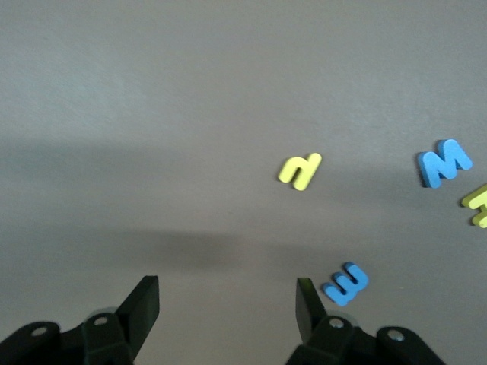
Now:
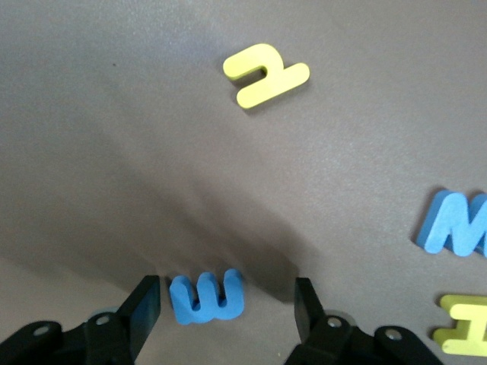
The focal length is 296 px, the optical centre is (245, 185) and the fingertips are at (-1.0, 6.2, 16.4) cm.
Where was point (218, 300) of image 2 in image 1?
[352, 282]
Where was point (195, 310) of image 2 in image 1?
[345, 294]
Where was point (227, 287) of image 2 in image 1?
[352, 272]
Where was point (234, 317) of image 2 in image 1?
[366, 286]
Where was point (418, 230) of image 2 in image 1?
[422, 179]
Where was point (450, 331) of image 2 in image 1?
[480, 214]
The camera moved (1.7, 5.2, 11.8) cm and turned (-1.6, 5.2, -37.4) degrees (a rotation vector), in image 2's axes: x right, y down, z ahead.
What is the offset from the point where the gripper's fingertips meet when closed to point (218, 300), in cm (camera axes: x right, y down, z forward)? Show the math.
In image 1: (352, 282)
Lens distortion: small
Corrected for the turn = (352, 282) rotated by (1.6, -5.2, 37.4) degrees = (248, 307)
Shift in x = 248 − 218 = 30 px
Pixels from centre = 248 − 245 = 3 px
Depth = (focal length × move right − pixels from centre × move ahead) / shift = (296 × 1.7 − 3 × 11.8) / 30 = (503.2 − 35.4) / 30 = 467.8 / 30 = 15.6 cm
Right of the camera = (x − centre x) × depth / focal length = (218 − 245) × 15.6 / 296 = -1.4 cm
Down from the camera = (y − centre y) × depth / focal length = (300 − 185) × 15.6 / 296 = 6.1 cm
From the fingertips = (right, down, depth) − fingertips = (-1.4, 6.1, 15.6) − (-1.0, 6.2, 16.4) = (-0.4, -0.1, -0.8) cm
Would the fingertips close on that exact spot? yes
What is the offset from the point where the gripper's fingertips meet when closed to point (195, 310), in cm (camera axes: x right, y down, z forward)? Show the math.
In image 1: (345, 294)
Lens distortion: small
Corrected for the turn = (345, 294) rotated by (1.6, -5.2, 37.4) degrees = (236, 313)
Shift in x = 236 − 195 = 41 px
Pixels from centre = 236 − 245 = -9 px
Depth = (focal length × move right − pixels from centre × move ahead) / shift = (296 × 1.7 − (-9) × 11.8) / 41 = (503.2 − (-106.2)) / 41 = 609.4 / 41 = 14.9 cm
Right of the camera = (x − centre x) × depth / focal length = (195 − 245) × 14.9 / 296 = -2.5 cm
Down from the camera = (y − centre y) × depth / focal length = (310 − 185) × 14.9 / 296 = 6.3 cm
From the fingertips = (right, down, depth) − fingertips = (-2.5, 6.3, 14.9) − (-1.0, 6.2, 16.4) = (-1.5, 0.1, -1.5) cm
Would the fingertips close on that exact spot? yes
